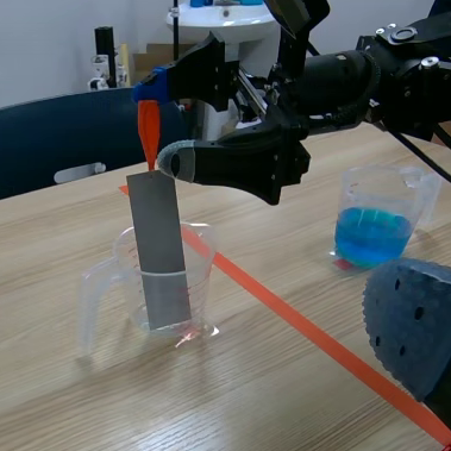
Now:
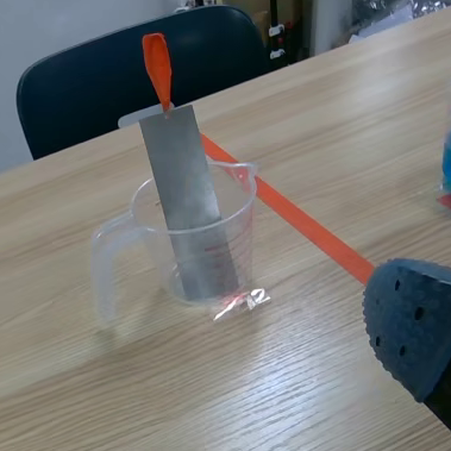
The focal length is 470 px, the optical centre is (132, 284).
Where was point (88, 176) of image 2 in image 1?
[43, 223]
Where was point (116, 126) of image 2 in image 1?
[54, 181]
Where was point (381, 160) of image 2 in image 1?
[289, 229]
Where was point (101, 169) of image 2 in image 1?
[54, 218]
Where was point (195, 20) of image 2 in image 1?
[129, 98]
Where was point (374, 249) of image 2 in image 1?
[293, 297]
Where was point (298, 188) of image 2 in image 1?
[229, 247]
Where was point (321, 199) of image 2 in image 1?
[248, 257]
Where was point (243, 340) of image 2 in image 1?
[203, 365]
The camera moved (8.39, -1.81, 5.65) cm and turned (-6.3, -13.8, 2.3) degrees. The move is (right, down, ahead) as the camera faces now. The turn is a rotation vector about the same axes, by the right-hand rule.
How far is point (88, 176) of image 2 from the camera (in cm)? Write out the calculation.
Same point in image 1: (43, 223)
Lens distortion: small
Corrected for the turn = (43, 223) rotated by (6.3, 13.8, -2.3) degrees = (153, 172)
Disparity in x = 153 - 88 = 65 px
Pixels from centre = 153 - 132 = 21 px
Depth = (focal length * move right - pixels from centre * move ahead) / disparity = (470 * 8.39 - 21 * 5.65) / 65 = (3943.3 - 118.65) / 65 = 3824.65 / 65 = 58.8 cm
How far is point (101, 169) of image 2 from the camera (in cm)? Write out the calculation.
Same point in image 1: (54, 218)
Lens distortion: small
Corrected for the turn = (54, 218) rotated by (6.3, 13.8, -2.3) degrees = (164, 166)
Disparity in x = 164 - 101 = 63 px
Pixels from centre = 164 - 132 = 32 px
Depth = (focal length * move right - pixels from centre * move ahead) / disparity = (470 * 8.39 - 32 * 5.65) / 63 = (3943.3 - 180.8) / 63 = 3762.5 / 63 = 59.7 cm
